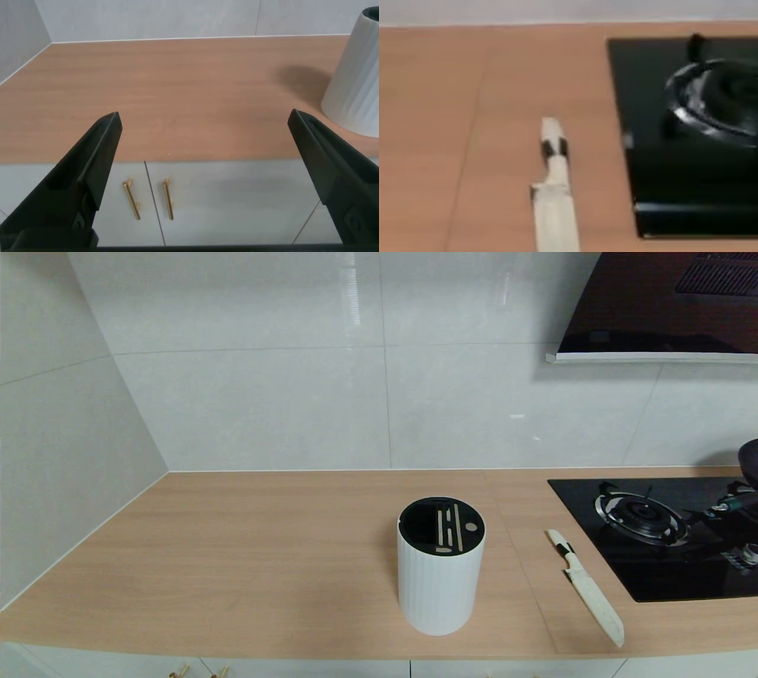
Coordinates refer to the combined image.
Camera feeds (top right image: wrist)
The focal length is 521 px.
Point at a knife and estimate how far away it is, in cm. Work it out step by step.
Location: (556, 235)
Endpoints: (534, 216), (575, 211)
Apparent size = √((575 − 534)² + (216 − 211)²) = 41 px
Real size ≈ 4.2 cm
Distance = focal length × real size ÷ apparent size = 521 × 4.2 ÷ 41 = 53.4 cm
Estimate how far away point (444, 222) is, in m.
0.545
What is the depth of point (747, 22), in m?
0.879
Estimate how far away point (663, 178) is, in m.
0.582
